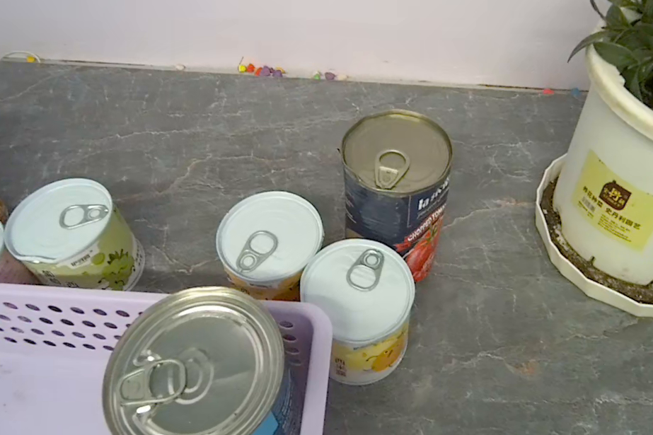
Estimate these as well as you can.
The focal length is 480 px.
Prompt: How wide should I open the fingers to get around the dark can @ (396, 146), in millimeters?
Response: about 67 millimeters

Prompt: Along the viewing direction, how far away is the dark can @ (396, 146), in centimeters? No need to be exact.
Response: about 32 centimeters

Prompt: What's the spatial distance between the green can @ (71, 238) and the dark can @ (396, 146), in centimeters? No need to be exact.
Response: about 24 centimeters

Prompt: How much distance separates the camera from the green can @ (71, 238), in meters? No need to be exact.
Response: about 0.34 meters

